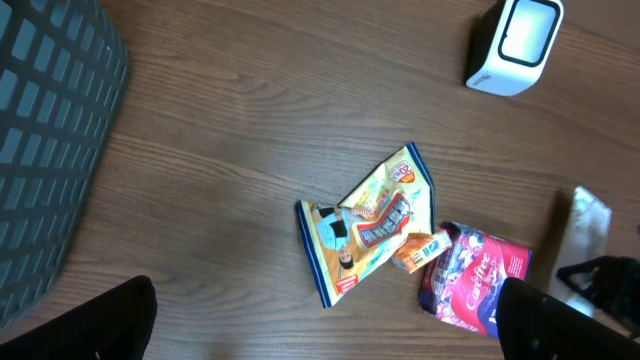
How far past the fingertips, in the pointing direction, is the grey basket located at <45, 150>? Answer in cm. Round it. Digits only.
20
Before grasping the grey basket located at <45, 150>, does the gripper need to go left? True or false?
True
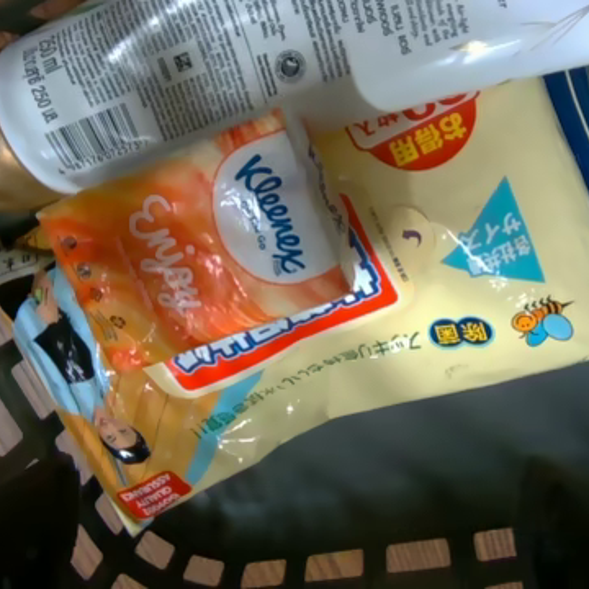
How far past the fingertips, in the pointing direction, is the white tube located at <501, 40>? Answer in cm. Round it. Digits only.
8
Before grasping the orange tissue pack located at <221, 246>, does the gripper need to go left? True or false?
True
